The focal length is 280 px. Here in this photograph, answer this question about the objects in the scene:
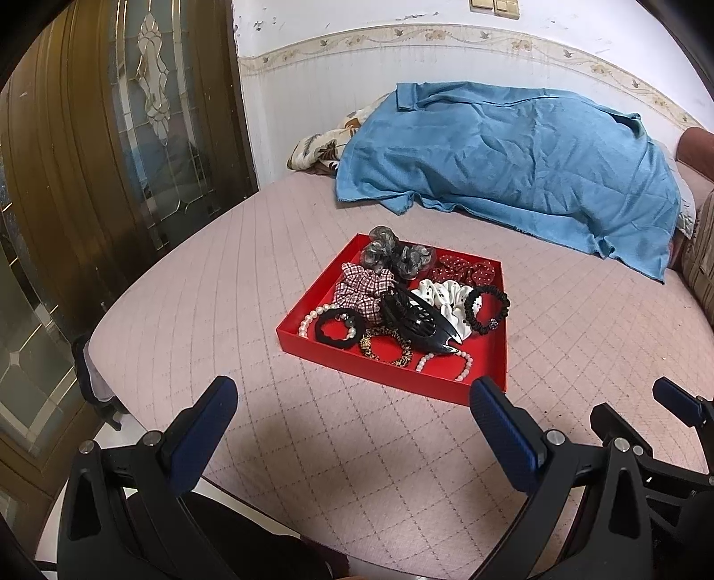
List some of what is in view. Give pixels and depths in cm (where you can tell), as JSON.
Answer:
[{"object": "white scrunchie", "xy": [440, 296], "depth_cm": 32.0}, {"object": "grey scrunchie", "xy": [393, 254], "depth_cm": 36.7}, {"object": "black beaded band", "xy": [487, 308]}, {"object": "leopard-print band", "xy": [385, 350]}, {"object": "pearl bracelet", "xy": [446, 362]}, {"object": "red dotted scrunchie", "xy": [464, 270], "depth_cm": 37.0}]

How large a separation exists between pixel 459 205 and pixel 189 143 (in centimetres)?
96.0

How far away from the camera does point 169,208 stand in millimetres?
794

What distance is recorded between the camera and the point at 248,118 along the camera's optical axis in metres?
0.950

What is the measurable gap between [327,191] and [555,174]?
23.13 inches

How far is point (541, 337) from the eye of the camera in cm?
29.9

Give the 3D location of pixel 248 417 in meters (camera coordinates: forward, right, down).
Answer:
(0.239, -0.104, 0.116)

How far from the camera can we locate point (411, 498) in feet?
0.582

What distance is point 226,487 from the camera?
185mm

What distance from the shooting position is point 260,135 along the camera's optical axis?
1041mm

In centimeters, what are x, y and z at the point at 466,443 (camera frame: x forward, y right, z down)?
(20.7, 10.1, 12.9)

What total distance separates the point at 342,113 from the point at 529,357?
3.387 ft

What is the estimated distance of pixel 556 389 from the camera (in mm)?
236

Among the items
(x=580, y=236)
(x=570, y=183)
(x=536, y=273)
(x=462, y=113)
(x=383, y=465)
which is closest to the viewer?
(x=383, y=465)

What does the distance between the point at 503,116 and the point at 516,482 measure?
842 millimetres

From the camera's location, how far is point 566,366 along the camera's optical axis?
0.843 feet

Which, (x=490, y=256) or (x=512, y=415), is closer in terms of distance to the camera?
(x=512, y=415)

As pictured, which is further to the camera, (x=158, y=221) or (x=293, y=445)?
(x=158, y=221)
